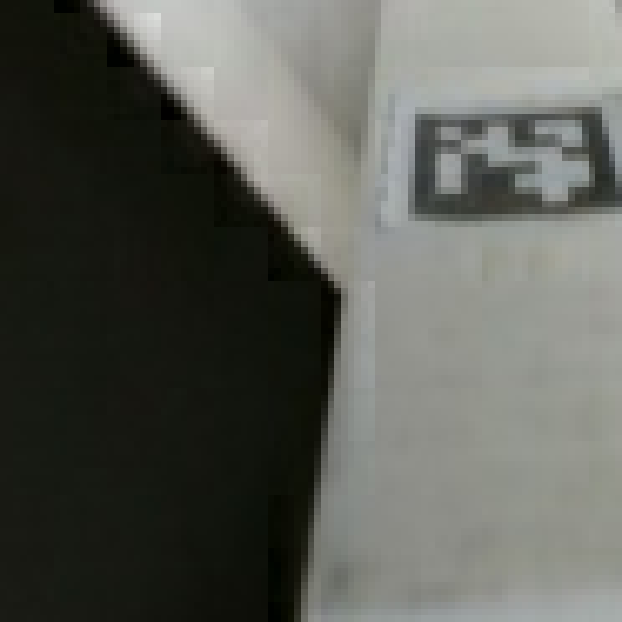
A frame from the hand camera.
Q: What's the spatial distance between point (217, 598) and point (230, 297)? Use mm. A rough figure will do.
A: About 35 millimetres.
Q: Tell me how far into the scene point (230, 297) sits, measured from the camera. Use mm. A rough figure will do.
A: About 199 millimetres.
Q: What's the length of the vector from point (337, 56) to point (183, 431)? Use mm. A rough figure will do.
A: About 50 millimetres.
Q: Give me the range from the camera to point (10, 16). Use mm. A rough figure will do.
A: About 191 millimetres.
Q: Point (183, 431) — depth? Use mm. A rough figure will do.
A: About 204 millimetres.
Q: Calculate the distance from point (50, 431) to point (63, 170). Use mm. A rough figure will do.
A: About 28 millimetres.
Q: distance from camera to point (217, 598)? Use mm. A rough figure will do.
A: About 211 millimetres.
